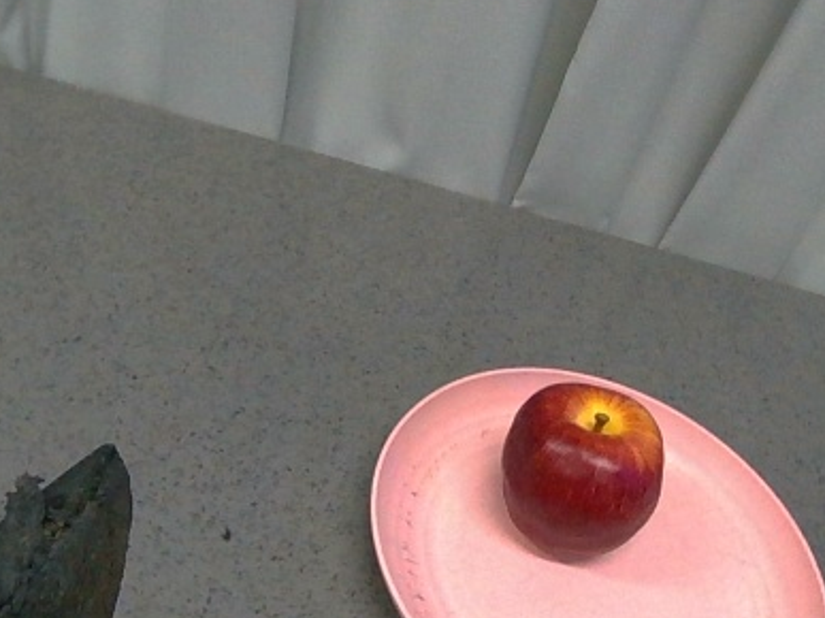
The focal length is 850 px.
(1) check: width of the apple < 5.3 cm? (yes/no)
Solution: no
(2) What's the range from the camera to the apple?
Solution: 38.1 cm from the camera.
